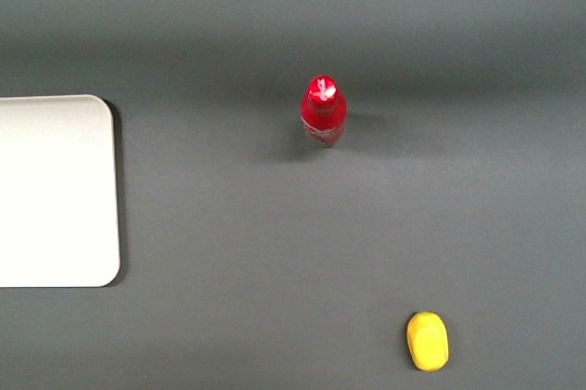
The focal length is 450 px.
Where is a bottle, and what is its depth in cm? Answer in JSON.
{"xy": [323, 102], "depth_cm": 42.7}
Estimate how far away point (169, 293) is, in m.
0.633
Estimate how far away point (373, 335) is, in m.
0.623
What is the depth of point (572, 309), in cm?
60.6
